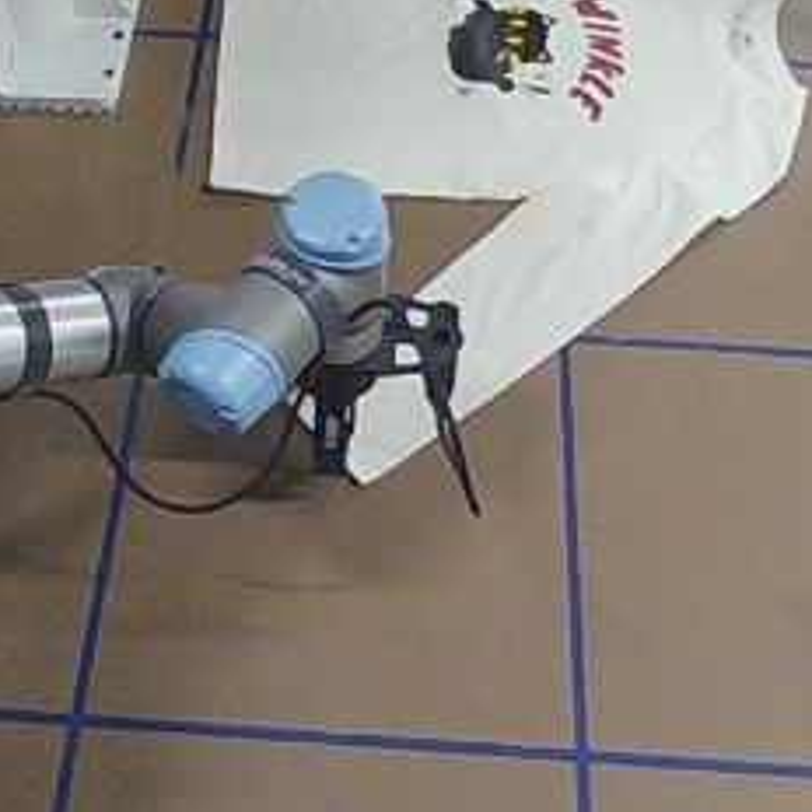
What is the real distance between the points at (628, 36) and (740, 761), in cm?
83.0
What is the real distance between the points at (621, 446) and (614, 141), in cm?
37.5
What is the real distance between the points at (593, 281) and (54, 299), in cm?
58.7
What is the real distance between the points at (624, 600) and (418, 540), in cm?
18.0
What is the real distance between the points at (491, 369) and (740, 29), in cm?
56.8
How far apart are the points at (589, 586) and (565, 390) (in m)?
0.198
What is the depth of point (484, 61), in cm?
144.8
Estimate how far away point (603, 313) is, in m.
1.256
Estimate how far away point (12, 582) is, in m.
1.088
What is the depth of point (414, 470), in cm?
114.9
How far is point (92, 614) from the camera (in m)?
1.071
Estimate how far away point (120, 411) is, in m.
1.190
